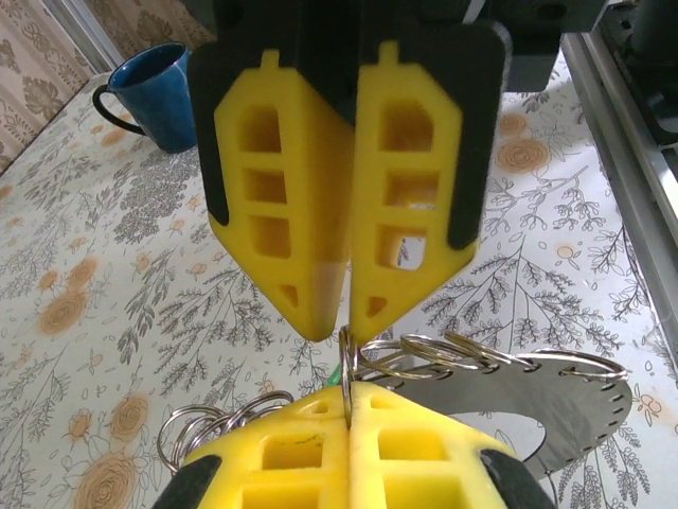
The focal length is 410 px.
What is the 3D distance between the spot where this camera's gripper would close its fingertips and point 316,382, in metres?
0.162

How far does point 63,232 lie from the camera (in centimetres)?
43.0

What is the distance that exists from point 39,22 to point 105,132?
0.870 ft

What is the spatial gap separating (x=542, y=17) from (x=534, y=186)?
0.222m

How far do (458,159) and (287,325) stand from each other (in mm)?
222

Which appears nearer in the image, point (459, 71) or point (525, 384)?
point (459, 71)

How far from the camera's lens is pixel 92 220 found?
0.428 metres

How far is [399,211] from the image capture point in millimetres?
81

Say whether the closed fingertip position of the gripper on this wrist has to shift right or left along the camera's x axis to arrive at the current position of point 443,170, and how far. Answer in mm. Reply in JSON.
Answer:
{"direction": "right", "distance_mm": 17}

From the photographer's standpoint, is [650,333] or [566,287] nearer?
[650,333]

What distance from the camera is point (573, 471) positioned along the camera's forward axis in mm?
186

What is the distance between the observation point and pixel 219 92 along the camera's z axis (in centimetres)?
8.6

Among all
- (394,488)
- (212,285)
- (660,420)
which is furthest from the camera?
(212,285)

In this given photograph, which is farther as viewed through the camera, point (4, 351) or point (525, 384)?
point (4, 351)

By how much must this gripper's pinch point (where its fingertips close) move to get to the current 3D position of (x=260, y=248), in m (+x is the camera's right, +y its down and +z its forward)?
(-0.021, -0.036, 0.003)

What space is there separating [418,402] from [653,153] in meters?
0.275

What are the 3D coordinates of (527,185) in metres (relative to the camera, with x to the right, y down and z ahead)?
(0.133, -0.050, 0.296)

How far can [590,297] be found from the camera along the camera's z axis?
23.3 centimetres

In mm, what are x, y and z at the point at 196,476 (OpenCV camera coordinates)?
(-21, 32, 59)

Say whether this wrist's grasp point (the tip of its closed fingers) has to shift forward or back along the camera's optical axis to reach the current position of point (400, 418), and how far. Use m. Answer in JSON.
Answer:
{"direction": "back", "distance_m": 0.020}

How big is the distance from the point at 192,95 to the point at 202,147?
0.036ft

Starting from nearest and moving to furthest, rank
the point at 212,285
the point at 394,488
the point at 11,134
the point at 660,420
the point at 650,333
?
the point at 394,488 < the point at 660,420 < the point at 650,333 < the point at 212,285 < the point at 11,134

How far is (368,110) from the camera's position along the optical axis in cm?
7.7

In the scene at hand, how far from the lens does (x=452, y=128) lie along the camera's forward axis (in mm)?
73

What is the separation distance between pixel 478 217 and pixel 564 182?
25.2 cm

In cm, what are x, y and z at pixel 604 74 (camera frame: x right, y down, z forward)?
(22.1, -15.2, 34.4)

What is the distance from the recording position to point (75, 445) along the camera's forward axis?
26.7 cm
